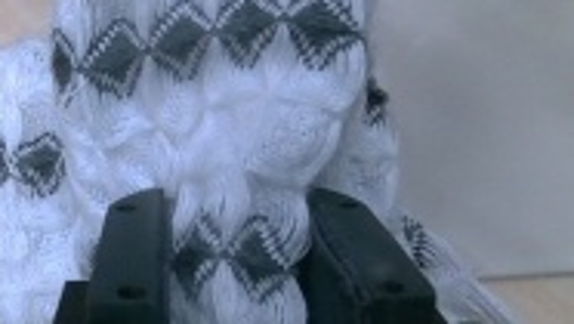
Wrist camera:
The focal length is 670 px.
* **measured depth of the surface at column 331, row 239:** 86 millimeters.
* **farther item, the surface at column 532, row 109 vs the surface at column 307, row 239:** The surface at column 532, row 109.
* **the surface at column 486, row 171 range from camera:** 146 millimeters.
